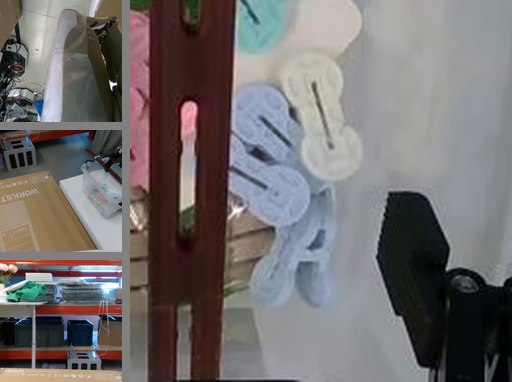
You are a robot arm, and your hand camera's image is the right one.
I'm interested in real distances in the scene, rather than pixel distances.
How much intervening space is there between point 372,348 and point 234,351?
72mm

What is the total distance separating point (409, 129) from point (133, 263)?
13.6cm

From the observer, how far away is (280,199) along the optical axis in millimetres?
315

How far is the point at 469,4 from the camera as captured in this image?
1.102 feet

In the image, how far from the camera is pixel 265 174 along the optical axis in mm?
312

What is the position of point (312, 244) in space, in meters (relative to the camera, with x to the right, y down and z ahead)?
(-0.005, 0.023, 0.349)

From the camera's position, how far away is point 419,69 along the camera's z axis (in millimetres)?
344

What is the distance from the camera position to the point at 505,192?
0.368 meters

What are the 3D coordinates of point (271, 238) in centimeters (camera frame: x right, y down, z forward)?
(-2.2, 2.0, 33.2)

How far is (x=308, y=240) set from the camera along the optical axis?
340 millimetres

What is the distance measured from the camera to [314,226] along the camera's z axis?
1.114 ft

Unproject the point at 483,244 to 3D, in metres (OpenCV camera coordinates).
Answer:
(0.074, 0.024, 0.385)

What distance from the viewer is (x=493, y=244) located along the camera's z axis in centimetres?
38.4

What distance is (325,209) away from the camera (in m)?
0.341
